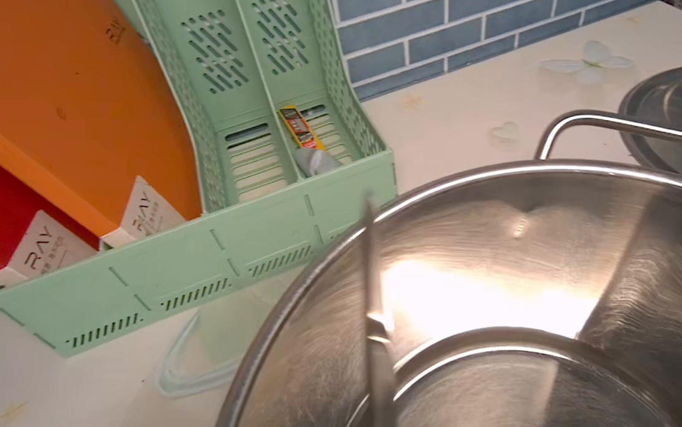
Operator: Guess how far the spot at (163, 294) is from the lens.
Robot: From the viewpoint of this photo, the spot at (163, 294) is 38.4 cm away.
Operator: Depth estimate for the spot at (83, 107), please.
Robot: The spot at (83, 107) lies at roughly 35.3 cm from the camera.
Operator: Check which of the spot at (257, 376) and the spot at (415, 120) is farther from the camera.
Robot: As for the spot at (257, 376) and the spot at (415, 120), the farther away is the spot at (415, 120).
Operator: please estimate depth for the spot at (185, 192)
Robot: The spot at (185, 192) is at a depth of 43.2 cm.
